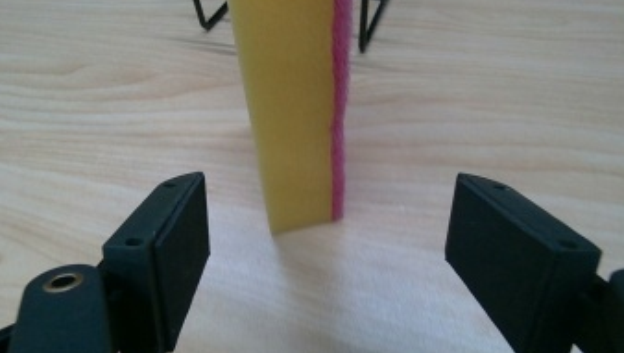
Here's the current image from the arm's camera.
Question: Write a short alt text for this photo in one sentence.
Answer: A yellow sponge with a pink scouring side stands on a light wood-grain surface between two black gripper fingers.

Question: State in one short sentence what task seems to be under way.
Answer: The gripper seems to be lining up to grasp a sponge, with its jaws open.

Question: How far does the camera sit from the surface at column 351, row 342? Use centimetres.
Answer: 13.5

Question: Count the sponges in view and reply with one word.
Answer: One

